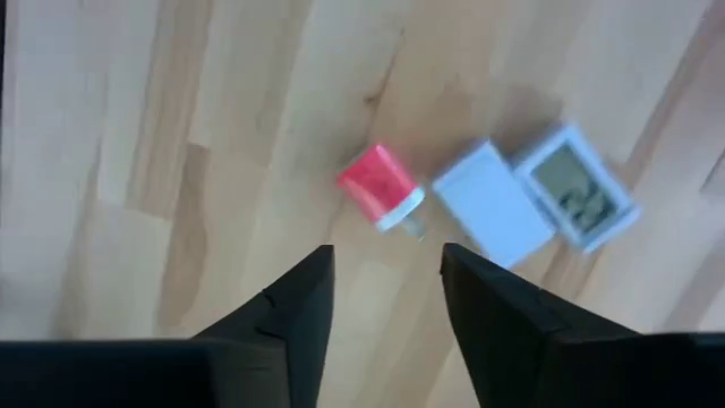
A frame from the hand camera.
> I'm about to grab the display. How wide is it?
1.4 in
> What is the longest measurement of the display?
2.5 in
> How much distance separates the camera from the white block?
7.4 in
